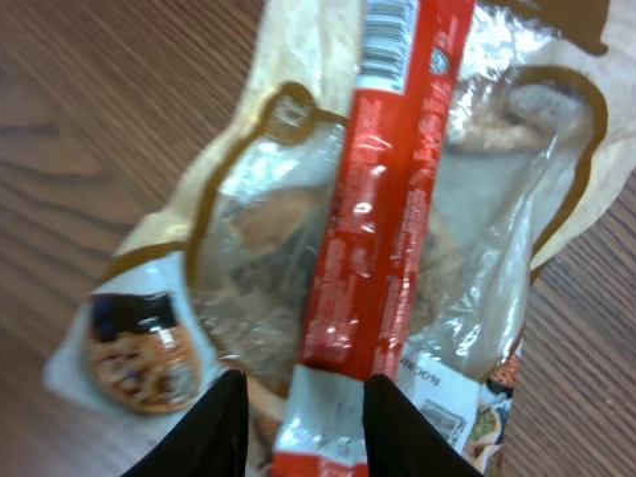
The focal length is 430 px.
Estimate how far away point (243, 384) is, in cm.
9.0
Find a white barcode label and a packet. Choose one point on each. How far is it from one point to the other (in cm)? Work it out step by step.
White barcode label: at (395, 21), depth ≈ 12.7 cm
Packet: at (586, 81), depth ≈ 13.4 cm
Difference across the image ≈ 6.3 cm
Depth difference = 13.4 - 12.7 = 0.7 cm
Total distance = sqrt(difference across the image^2 + depth difference^2) = sqrt(6.3^2 + 0.7^2) = 6.3 cm
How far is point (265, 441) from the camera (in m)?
0.128
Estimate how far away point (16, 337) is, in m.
0.166
